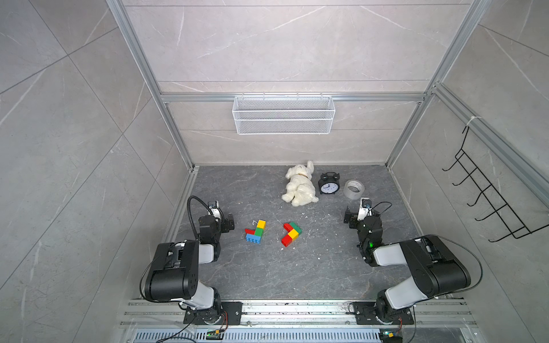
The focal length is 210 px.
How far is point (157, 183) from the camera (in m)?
0.956
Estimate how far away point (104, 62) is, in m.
0.675
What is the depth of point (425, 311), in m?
0.765
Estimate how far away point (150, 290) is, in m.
0.442
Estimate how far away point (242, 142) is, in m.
1.158
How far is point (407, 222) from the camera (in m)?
0.994
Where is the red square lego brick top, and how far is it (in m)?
(287, 240), 0.913 m
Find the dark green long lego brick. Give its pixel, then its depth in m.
(294, 227), 0.947 m
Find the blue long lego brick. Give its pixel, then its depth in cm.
(251, 237), 91.5 cm
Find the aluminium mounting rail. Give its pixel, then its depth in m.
(441, 313), 0.765 m
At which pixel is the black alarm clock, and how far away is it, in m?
(328, 183), 1.037 m
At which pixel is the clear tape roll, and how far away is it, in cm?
(353, 189), 111.3 cm
